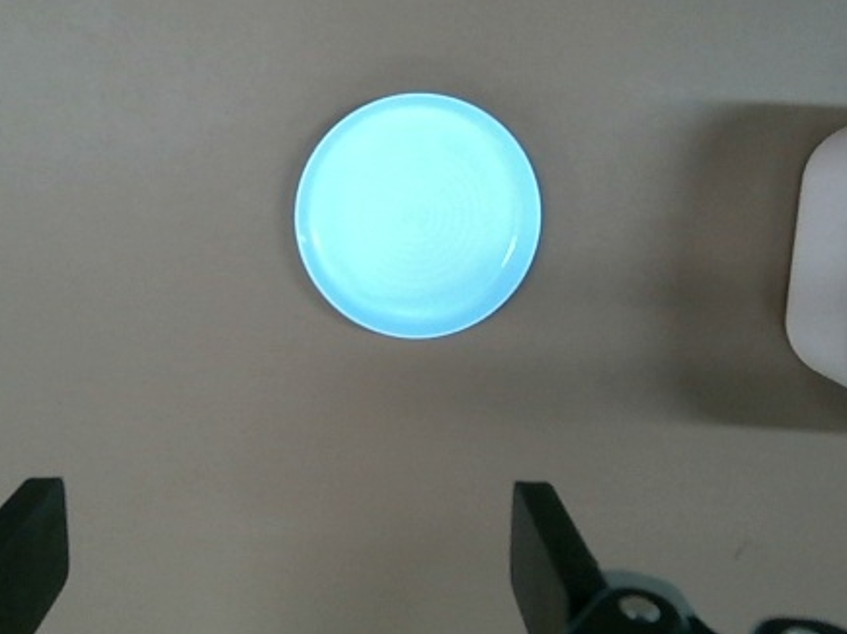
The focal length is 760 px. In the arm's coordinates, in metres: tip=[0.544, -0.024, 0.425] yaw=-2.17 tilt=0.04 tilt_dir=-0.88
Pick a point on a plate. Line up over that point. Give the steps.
Plate: at (418, 199)
Spot straight below the gripper: (317, 291)
Gap right in the picture ≈ 0.079 m
Gap up in the picture ≈ 0.070 m
Picture right, in the arm's axes = (cos(yaw), sin(yaw)) = (cos(-2.17), sin(-2.17)) = (-0.564, -0.826)
Picture up, in the arm's axes = (-sin(yaw), cos(yaw)) = (0.826, -0.564)
Move = gap right · picture right + gap up · picture up = 0.079 · (-0.564, -0.826) + 0.070 · (0.826, -0.564) = (0.013, -0.105) m
Goal = tip + move = (0.544, -0.024) + (0.013, -0.105) = (0.557, -0.129) m
Distance to move = √(0.013² + (-0.105)²) = 0.106 m
Lined up before the move (within 0.02 m)? 0.106 ≥ 0.02, so no
